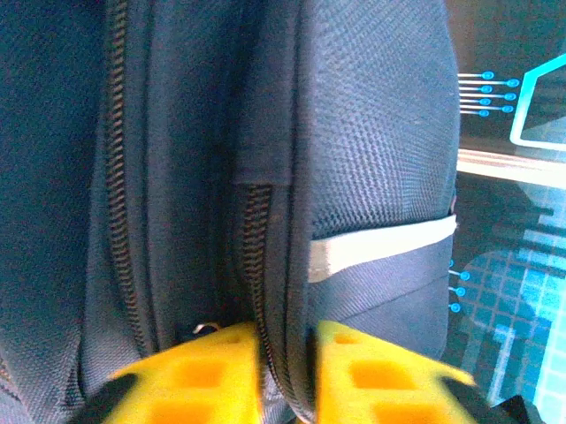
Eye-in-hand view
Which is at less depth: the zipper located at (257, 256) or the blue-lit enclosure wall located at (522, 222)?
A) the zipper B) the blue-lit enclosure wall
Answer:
A
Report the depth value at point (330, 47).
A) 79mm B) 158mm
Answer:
A
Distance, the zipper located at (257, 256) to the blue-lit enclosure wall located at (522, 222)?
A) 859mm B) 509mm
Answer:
A
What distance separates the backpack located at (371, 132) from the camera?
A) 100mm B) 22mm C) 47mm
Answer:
A
